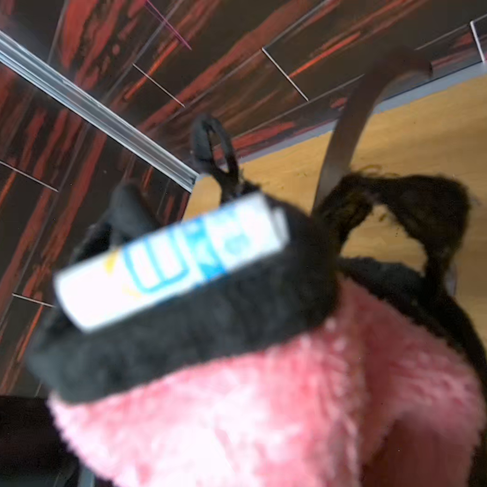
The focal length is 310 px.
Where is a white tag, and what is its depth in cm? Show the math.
Position in the image: (171, 258)
Endpoints: (61, 307), (286, 214)
Apparent span = √((286 − 61)² + (307 − 214)²) = 243 px
True span ≈ 3.9 cm
Distance = focal length × true span / apparent span = 310 × 3.9 / 243 = 5.0 cm
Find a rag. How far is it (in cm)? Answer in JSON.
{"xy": [252, 432], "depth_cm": 4.5}
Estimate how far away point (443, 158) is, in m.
0.354
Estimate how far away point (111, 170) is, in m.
0.773
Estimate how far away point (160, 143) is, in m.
0.772
